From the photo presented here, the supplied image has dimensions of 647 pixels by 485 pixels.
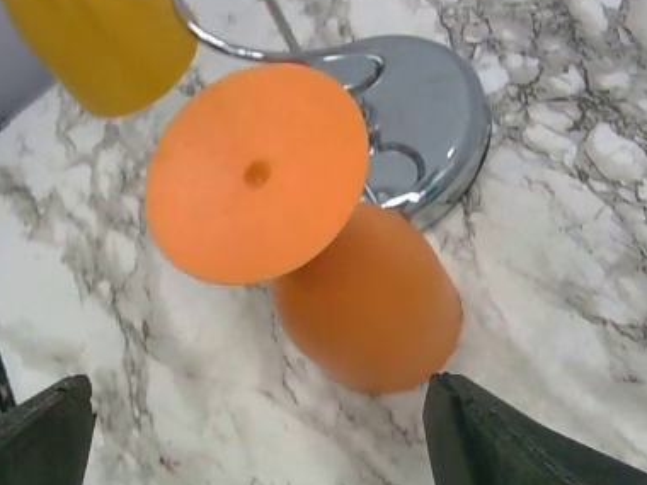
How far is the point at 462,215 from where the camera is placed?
37.2 centimetres

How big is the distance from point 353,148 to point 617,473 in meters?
0.129

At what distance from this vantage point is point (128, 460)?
1.204 feet

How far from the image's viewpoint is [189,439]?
0.360 meters

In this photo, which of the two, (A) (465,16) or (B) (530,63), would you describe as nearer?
(B) (530,63)

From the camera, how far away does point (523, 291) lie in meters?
0.338

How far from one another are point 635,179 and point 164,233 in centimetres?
25.1

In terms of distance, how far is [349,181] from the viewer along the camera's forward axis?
0.195m

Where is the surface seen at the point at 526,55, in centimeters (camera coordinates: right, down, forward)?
(12.0, -11.0, 41.2)

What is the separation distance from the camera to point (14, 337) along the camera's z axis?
0.447m

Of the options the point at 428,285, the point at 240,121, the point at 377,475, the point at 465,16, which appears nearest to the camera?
the point at 240,121

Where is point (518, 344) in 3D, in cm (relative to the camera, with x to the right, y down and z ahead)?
(9.4, 5.0, 32.4)

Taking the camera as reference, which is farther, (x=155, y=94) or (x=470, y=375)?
(x=155, y=94)

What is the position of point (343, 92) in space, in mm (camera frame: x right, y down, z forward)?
(6, -45, 208)

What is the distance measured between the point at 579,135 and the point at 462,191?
68 mm

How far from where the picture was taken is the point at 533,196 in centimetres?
36.3

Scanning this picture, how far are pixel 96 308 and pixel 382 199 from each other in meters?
0.203

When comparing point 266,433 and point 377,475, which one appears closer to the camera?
point 377,475

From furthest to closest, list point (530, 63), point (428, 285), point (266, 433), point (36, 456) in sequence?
point (530, 63)
point (266, 433)
point (428, 285)
point (36, 456)

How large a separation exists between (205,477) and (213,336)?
0.083 metres

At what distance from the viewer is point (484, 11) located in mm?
442

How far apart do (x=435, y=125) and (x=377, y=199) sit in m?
0.054

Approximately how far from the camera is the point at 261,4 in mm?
529
